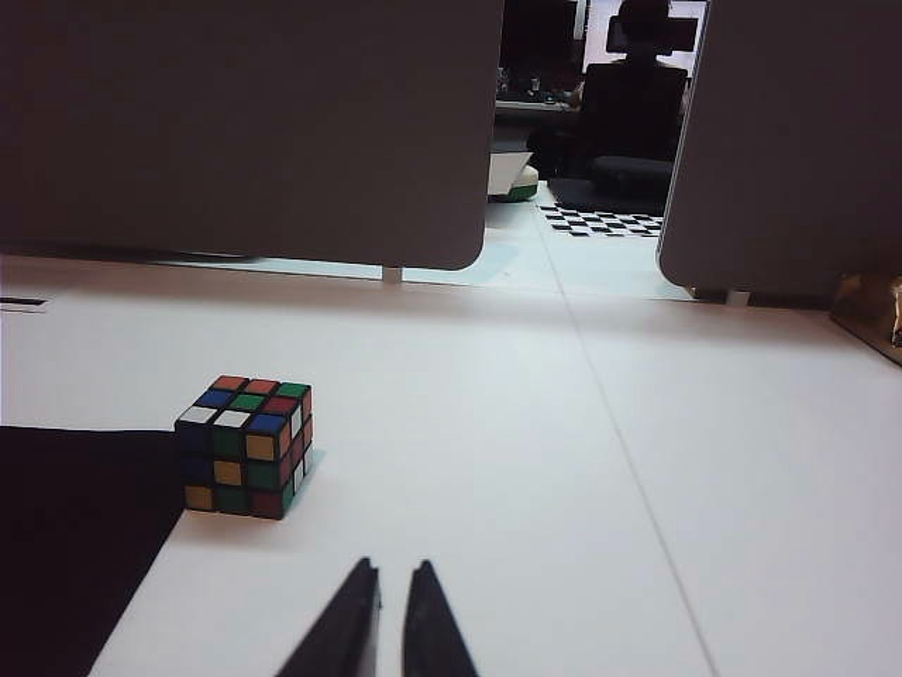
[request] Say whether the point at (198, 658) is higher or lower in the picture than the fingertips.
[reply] lower
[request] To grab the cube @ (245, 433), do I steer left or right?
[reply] left
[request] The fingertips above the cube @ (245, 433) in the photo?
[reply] no
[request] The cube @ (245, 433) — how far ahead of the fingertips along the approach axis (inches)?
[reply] 7.9
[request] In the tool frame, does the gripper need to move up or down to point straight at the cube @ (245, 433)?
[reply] down
